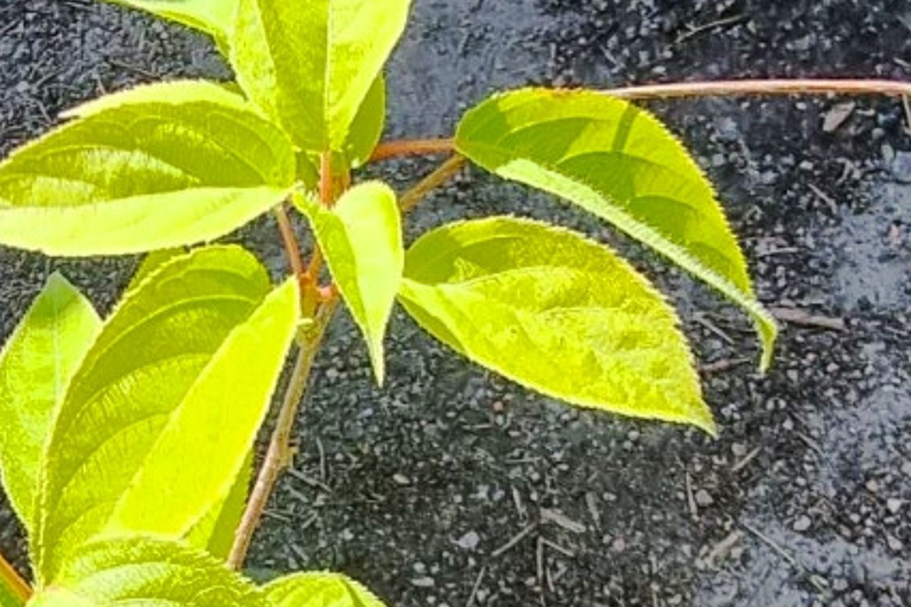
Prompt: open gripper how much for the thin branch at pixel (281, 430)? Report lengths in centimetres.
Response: around 0.3 cm

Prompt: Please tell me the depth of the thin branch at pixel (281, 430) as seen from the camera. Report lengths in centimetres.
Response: around 46.5 cm

